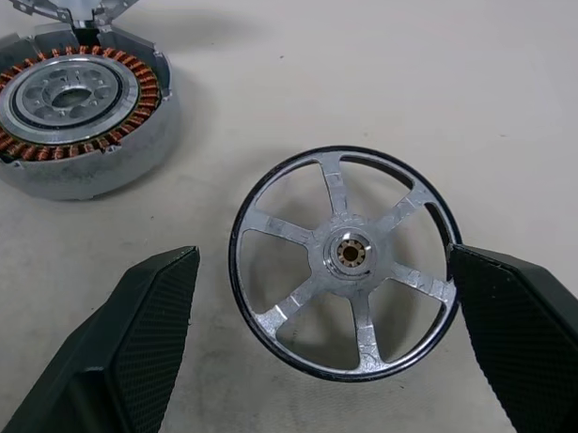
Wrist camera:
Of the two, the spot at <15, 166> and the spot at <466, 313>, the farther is the spot at <15, 166>.
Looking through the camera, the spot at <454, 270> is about ten centimetres away.
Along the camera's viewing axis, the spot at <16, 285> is thirteen centimetres out.
